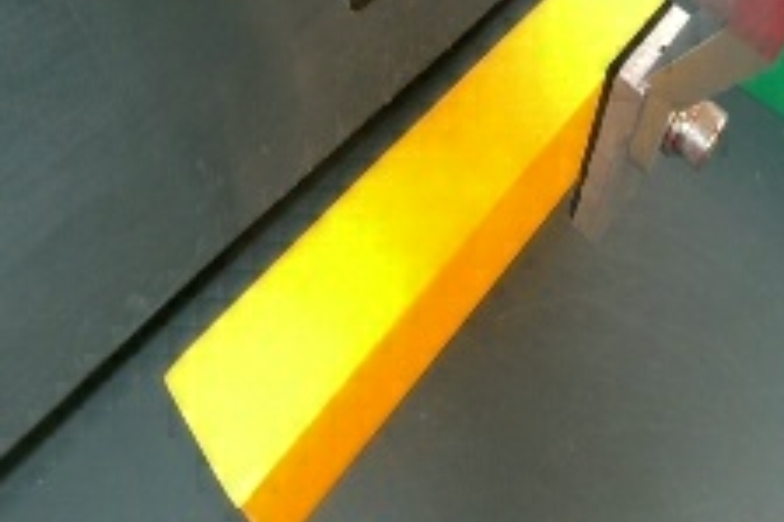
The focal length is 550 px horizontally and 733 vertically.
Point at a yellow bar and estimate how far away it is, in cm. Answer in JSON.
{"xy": [302, 369], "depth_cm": 14.5}
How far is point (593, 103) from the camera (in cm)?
19.7
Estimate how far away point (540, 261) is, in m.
0.202
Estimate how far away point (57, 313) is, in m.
0.173
